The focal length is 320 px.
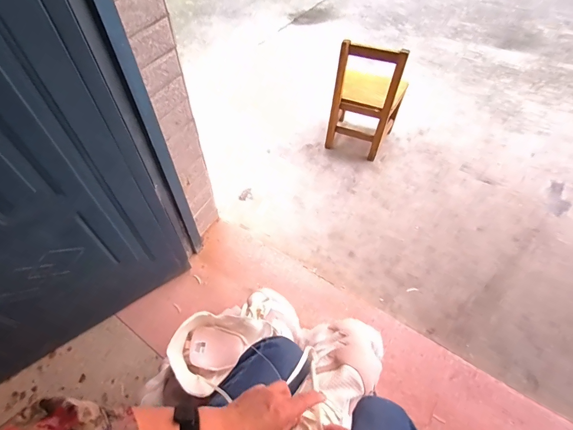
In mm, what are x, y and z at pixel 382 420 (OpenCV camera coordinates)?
(142, 310, 509)

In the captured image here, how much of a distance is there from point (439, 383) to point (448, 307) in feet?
0.796

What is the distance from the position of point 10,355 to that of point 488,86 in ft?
8.531

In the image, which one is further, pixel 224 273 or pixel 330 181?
pixel 330 181

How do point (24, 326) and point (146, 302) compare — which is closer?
point (24, 326)

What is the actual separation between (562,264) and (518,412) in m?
0.577

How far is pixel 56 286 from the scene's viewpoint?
0.814 metres

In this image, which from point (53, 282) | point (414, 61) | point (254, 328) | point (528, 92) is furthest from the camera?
point (414, 61)

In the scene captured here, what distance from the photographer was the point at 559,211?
1.418 metres

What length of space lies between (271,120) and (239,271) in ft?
3.019

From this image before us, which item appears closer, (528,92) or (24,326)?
(24,326)

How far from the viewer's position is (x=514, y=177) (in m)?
1.557

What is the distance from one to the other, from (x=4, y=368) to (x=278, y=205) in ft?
3.368

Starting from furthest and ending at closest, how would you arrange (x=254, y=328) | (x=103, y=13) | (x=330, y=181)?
1. (x=330, y=181)
2. (x=254, y=328)
3. (x=103, y=13)

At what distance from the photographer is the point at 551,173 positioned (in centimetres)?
158.9

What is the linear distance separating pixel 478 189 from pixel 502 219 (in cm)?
18.5

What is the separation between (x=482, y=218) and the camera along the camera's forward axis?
4.491ft

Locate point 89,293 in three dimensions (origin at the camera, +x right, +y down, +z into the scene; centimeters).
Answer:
(-58.7, 23.5, 90.8)

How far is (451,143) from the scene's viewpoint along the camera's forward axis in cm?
166.3

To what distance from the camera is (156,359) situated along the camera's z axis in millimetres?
950

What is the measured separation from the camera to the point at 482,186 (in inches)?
59.40

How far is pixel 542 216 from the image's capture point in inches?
54.69

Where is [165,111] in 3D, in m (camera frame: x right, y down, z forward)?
(-0.301, -0.255, 0.776)
